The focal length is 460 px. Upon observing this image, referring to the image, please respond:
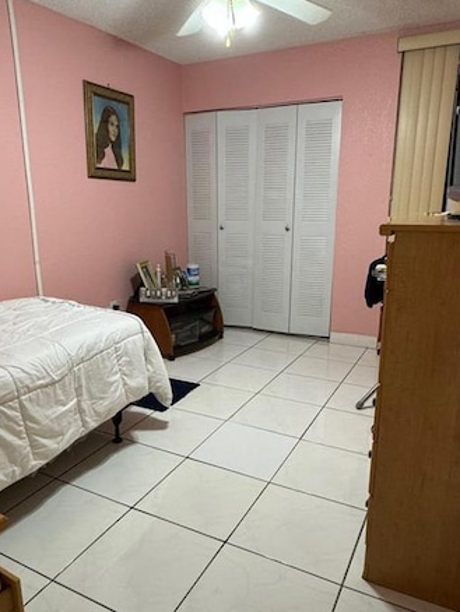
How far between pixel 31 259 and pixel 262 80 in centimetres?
246

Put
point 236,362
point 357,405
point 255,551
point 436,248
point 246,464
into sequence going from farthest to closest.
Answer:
1. point 236,362
2. point 357,405
3. point 246,464
4. point 255,551
5. point 436,248

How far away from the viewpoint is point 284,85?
3.97 meters

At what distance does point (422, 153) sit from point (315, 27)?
3.94ft

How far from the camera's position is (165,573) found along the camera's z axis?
1.61m

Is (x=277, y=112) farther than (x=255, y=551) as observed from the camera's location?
Yes

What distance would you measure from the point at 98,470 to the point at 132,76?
3.12 m

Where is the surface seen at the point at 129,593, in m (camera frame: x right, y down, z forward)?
(-0.35, 0.98, 1.52)

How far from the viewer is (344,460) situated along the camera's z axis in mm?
2331

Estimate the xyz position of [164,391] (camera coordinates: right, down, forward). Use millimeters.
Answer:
(-378, 492, 2595)

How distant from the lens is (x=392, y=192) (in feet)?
12.3

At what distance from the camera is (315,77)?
3.85 m

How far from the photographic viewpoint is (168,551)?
1.71 m

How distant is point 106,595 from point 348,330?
3098 millimetres

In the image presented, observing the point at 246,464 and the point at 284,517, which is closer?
the point at 284,517

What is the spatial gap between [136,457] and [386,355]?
146 centimetres

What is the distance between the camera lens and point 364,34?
3605 millimetres

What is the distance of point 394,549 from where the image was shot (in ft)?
5.06

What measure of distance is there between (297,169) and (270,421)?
232cm

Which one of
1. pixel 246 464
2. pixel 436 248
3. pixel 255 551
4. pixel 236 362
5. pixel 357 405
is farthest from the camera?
pixel 236 362

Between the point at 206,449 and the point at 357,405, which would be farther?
the point at 357,405

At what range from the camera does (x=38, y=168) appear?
312 cm

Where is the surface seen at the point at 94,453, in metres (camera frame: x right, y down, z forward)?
(-0.72, 0.78, 2.38)
